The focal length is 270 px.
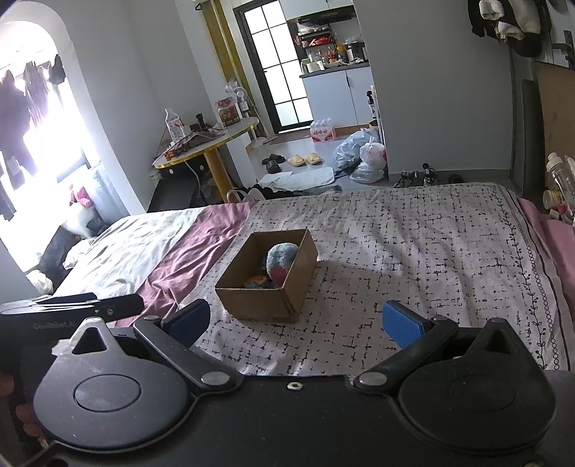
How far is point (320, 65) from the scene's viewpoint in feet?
7.709

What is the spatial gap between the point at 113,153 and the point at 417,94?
1934mm

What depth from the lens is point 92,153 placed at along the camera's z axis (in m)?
2.178

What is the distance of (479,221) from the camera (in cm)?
55.3

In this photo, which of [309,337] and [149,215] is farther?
[149,215]

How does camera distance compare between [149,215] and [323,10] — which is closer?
[149,215]

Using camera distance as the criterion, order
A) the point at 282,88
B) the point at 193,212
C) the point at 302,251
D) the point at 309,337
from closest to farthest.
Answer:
the point at 309,337 < the point at 302,251 < the point at 193,212 < the point at 282,88

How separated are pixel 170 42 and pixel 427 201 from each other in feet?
6.356

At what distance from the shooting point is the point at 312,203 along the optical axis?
33.81 inches

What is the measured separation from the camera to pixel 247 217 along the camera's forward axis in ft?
2.963

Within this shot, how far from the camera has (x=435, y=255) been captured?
533 mm

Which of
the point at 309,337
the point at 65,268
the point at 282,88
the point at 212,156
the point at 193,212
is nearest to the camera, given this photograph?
the point at 309,337

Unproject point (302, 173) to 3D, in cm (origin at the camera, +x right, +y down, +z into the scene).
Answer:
(5.5, -52.5, 216.0)

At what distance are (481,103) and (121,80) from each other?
2.365m

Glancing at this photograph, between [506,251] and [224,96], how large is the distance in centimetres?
203.7

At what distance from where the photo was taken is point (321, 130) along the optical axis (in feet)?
8.550

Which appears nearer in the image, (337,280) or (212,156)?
(337,280)

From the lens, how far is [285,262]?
1.655ft

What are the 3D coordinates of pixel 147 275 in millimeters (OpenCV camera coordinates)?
(-500, 130, 806)

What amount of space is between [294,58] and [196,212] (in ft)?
8.748

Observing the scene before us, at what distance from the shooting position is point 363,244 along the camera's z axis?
637mm

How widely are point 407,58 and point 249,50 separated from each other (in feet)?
7.841

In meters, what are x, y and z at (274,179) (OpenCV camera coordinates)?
(-0.178, -0.479, 2.196)
